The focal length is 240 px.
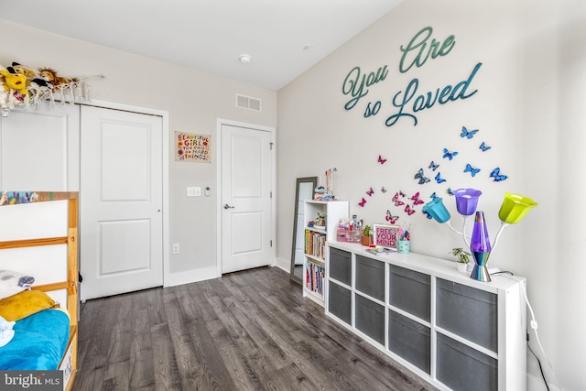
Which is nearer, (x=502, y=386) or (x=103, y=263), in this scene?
(x=502, y=386)

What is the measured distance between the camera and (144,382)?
4.67ft

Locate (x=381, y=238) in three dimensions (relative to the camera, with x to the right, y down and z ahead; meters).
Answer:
(0.73, 0.36, 2.02)

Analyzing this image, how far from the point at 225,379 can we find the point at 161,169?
225cm

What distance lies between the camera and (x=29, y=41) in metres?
2.24

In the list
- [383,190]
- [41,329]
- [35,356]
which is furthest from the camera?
[383,190]

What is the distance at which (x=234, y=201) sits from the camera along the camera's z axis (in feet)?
10.8

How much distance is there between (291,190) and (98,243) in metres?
2.22

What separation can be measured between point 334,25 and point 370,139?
109 centimetres

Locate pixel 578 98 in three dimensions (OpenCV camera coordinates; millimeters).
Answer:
(1382, -470, 1179)

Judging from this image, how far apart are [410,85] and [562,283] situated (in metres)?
1.52

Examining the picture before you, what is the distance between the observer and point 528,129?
132 cm

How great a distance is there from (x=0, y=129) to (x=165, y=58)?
1.61 metres

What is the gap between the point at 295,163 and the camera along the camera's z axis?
323 centimetres

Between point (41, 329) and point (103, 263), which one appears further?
point (103, 263)

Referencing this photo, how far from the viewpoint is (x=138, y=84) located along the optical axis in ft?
8.86

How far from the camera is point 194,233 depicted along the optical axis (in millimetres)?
3018

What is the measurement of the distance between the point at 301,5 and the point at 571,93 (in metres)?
1.83

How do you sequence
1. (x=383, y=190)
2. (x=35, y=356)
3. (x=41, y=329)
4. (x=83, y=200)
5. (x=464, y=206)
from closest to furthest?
1. (x=35, y=356)
2. (x=41, y=329)
3. (x=464, y=206)
4. (x=383, y=190)
5. (x=83, y=200)

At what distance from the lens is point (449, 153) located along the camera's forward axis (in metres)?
1.65

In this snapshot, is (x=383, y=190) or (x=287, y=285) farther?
(x=287, y=285)

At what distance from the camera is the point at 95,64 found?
250 centimetres

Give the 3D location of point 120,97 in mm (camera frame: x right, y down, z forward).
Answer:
(-1846, -1048, 2602)
